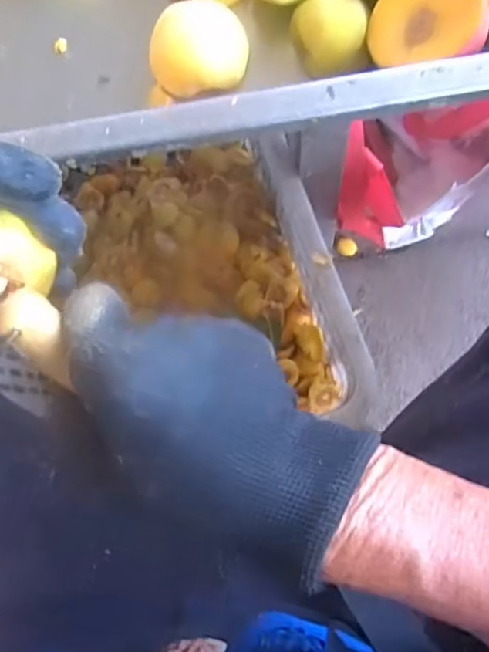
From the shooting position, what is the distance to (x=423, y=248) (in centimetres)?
77.5

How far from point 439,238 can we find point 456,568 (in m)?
0.632

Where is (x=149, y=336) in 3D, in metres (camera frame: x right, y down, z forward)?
(-0.034, 0.004, 0.219)

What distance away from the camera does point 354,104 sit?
326 mm

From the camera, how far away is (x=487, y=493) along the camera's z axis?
0.227 m

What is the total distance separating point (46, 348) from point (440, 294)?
630 mm

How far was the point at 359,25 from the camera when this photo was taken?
0.358 metres

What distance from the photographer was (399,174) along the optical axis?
2.166 ft

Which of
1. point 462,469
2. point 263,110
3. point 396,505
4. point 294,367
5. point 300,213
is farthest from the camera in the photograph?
point 294,367

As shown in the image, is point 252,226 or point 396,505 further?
point 252,226

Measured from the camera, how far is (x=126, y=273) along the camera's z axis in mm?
707

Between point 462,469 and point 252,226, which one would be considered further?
point 252,226

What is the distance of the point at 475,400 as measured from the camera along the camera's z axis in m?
0.378

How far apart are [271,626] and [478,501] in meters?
0.118

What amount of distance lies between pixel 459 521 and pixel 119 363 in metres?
0.132

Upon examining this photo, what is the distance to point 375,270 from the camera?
0.783 metres

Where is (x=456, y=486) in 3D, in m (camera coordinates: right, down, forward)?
(0.080, 0.060, 0.225)

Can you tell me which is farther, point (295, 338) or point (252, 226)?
point (252, 226)

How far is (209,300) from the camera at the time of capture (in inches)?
26.86

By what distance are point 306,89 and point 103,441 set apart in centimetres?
22.6

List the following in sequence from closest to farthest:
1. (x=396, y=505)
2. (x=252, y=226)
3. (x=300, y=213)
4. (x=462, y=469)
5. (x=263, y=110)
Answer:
1. (x=396, y=505)
2. (x=263, y=110)
3. (x=462, y=469)
4. (x=300, y=213)
5. (x=252, y=226)

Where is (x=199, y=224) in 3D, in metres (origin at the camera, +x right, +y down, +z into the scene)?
(-0.053, -0.119, 0.703)
